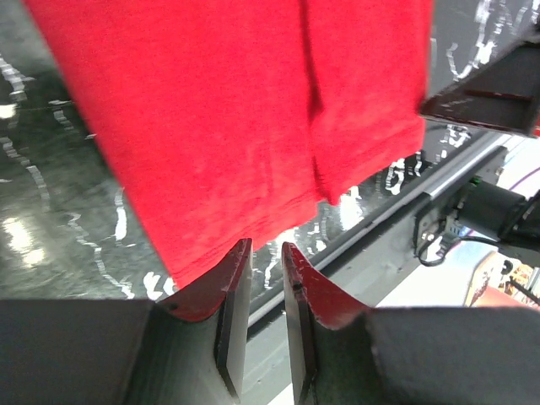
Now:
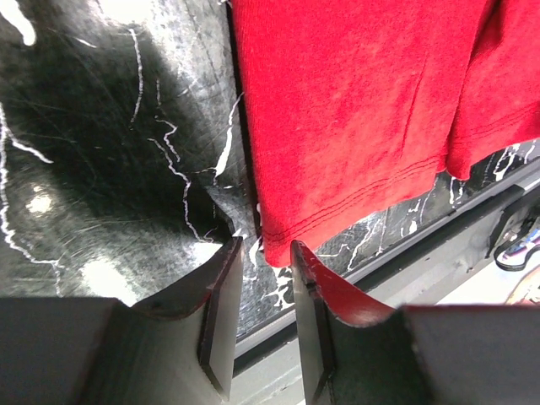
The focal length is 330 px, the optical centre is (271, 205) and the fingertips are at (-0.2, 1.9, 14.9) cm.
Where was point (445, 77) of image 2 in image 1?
[292, 137]
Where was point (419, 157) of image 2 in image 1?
[293, 195]
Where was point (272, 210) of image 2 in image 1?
[167, 256]
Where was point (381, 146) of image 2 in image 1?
[253, 194]
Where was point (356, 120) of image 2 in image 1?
[221, 182]
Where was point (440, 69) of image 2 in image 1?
[284, 134]
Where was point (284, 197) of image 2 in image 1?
[175, 246]
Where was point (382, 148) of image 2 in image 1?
[254, 195]
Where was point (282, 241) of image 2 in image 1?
[183, 277]
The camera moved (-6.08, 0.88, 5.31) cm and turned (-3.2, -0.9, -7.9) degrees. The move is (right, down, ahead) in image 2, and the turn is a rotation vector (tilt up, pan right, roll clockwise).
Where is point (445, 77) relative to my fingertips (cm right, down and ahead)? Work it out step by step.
Match in image 1: (292, 137)
Lens distortion: small
Corrected for the turn = (292, 137) rotated by (3.2, 0.9, 7.9) degrees = (308, 121)
Parallax in x = 308 - 445 = -137 px
Pixels from centre = 308 - 271 = 37 px
Depth = (focal length * move right - pixels from centre * move ahead) / parallax = (330 * (-6.08) - 37 * 5.31) / (-137) = (-2006.4 - 196.47) / (-137) = -2202.87 / (-137) = 16.1 cm
Right of the camera = (x - centre x) * depth / focal length = (445 - 271) * 16.1 / 330 = 8.5 cm
Down from the camera = (y - centre y) * depth / focal length = (77 - 205) * 16.1 / 330 = -6.2 cm
Offset = (right, down, depth) - fingertips = (8.5, -6.2, 16.1) - (-0.2, 1.9, 14.9) = (8.7, -8.1, 1.2) cm
Is that point where the fingertips would close? no
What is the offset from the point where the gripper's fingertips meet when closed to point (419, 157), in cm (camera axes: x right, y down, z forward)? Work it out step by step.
Match in image 1: (293, 195)
Lens distortion: small
Corrected for the turn = (293, 195) rotated by (3.2, 0.9, 7.9) degrees = (301, 180)
Parallax in x = 301 - 419 = -118 px
Pixels from centre = 301 - 271 = 30 px
Depth = (focal length * move right - pixels from centre * move ahead) / parallax = (330 * (-6.08) - 30 * 5.31) / (-118) = (-2006.4 - 159.3) / (-118) = -2165.7 / (-118) = 18.4 cm
Right of the camera = (x - centre x) * depth / focal length = (419 - 271) * 18.4 / 330 = 8.3 cm
Down from the camera = (y - centre y) * depth / focal length = (157 - 205) * 18.4 / 330 = -2.7 cm
Offset = (right, down, depth) - fingertips = (8.3, -2.7, 18.4) - (-0.2, 1.9, 14.9) = (8.5, -4.6, 3.5) cm
Is that point where the fingertips would close? no
